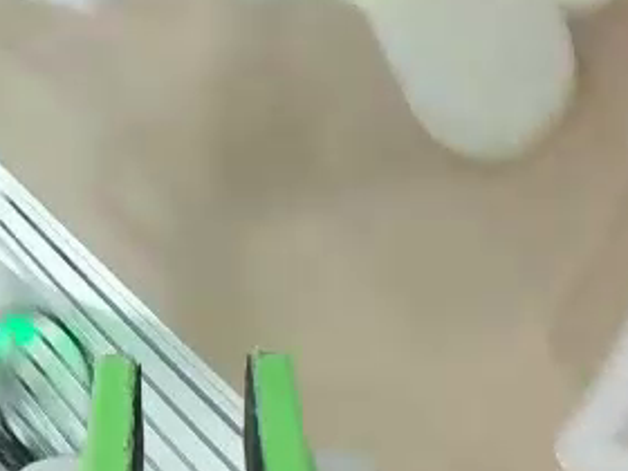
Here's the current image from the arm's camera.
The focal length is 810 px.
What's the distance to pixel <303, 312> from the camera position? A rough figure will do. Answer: 52 centimeters
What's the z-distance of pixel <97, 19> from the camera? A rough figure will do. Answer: 67 centimeters
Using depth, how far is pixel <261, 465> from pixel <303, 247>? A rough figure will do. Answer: 42 centimeters
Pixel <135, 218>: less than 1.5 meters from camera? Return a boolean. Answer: true
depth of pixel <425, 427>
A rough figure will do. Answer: 47 centimeters
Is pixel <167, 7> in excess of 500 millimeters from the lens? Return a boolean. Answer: true
